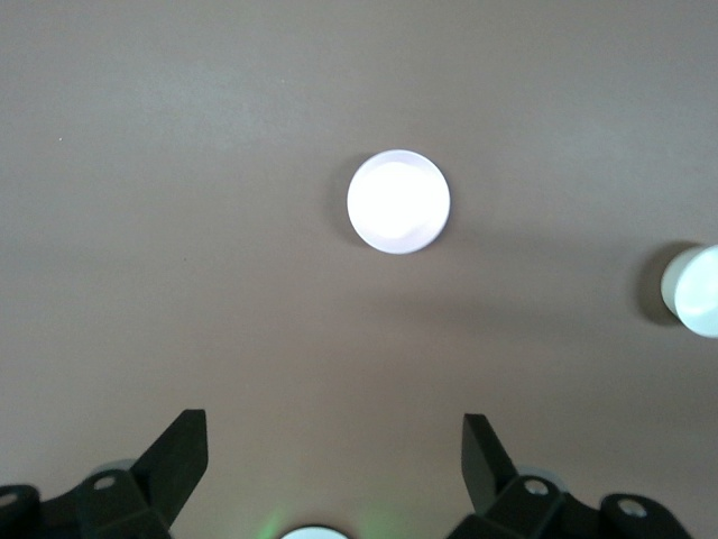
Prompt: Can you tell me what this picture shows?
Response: It shows a plain greyish-beige surface with round white objects on it, and two black gripper fingers reaching in from the bottom edge.

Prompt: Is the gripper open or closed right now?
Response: The gripper is open.

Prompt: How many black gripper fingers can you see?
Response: There are two black gripper fingers.

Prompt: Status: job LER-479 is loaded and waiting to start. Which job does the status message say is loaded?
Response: The loaded job is LER-479.

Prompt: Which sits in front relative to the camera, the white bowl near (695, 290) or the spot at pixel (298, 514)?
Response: The white bowl near (695, 290)

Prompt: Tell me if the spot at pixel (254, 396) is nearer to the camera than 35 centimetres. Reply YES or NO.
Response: NO

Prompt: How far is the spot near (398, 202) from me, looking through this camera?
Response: 54.7 centimetres

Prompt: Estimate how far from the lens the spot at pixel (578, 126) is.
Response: 52.9 centimetres

